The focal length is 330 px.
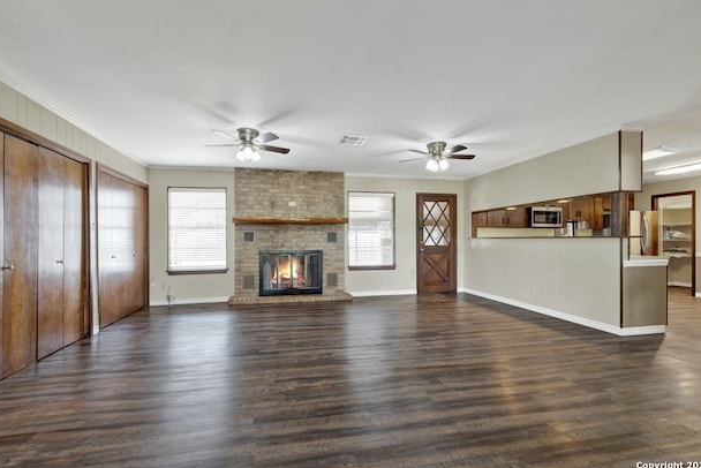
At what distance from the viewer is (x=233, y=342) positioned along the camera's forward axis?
3952 millimetres

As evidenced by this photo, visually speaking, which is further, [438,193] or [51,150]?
[438,193]

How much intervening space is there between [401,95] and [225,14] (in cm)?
178

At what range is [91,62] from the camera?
8.58ft

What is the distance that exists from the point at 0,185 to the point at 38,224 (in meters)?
0.60

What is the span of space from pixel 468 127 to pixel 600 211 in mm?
4701

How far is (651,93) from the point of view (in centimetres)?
330

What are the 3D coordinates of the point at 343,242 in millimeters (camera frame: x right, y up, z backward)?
(-168, -189, -7129)

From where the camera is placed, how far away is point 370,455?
1.91 m

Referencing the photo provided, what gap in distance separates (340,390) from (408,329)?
2057 millimetres

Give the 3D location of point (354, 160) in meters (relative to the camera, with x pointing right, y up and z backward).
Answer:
(0.07, 1.35, -6.08)

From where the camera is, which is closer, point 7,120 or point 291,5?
point 291,5

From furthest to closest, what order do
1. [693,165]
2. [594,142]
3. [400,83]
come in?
[693,165], [594,142], [400,83]

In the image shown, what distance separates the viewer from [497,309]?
5878 mm

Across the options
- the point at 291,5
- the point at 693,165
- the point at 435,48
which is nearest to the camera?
the point at 291,5

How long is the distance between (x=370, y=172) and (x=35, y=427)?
618 cm

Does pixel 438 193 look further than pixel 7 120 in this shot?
Yes

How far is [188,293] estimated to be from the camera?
6.43 metres

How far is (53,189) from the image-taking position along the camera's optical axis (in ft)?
11.7

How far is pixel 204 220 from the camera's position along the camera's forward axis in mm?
6553

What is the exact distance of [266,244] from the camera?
674 centimetres

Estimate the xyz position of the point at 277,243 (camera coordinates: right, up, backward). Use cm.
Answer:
(-152, -20, -678)

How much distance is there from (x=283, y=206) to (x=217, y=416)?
16.0 ft
